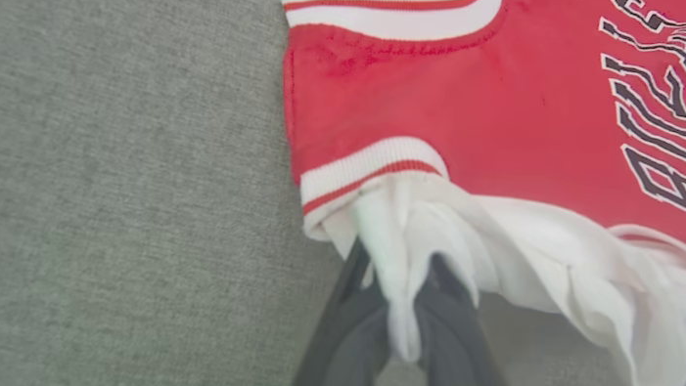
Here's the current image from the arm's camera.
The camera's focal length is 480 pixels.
Along the viewing direction, how far away is point (604,57)?
a) 38.7 centimeters
b) 22.8 centimeters
c) 65.8 centimeters
-> b
Give the depth of point (135,351) relative to the camera.
a) 7.2 centimeters
b) 14.8 centimeters
-> b
Let me know the depth of point (524,30).
a) 22.0 centimeters
b) 10.1 centimeters
c) 48.1 centimeters
d) 104.9 centimeters
-> a
is point (541,159) nearer to camera compared to point (221,354)
a) Yes
b) No
-> b
Checking: how far is point (120,179) from my camera right now?
a) 27.2 centimeters
b) 15.9 centimeters
-> b
What is the direct line distance between point (221,354) and point (120,179)?
a) 3.8 centimeters
b) 6.2 centimeters
-> b
Point (507,145) — depth?
a) 31.5 centimeters
b) 52.9 centimeters
c) 18.8 centimeters
d) 88.9 centimeters
-> c
